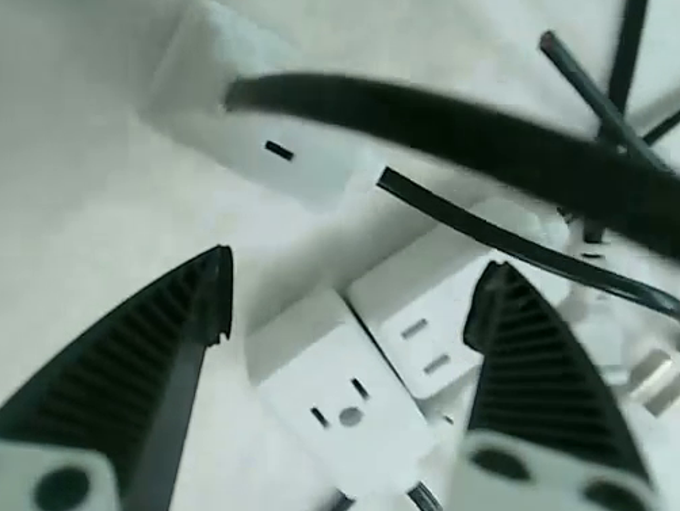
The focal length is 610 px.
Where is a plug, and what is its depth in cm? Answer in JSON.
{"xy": [320, 374], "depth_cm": 14.4}
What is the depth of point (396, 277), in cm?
14.8
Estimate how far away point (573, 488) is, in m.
0.07
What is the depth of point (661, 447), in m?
0.20
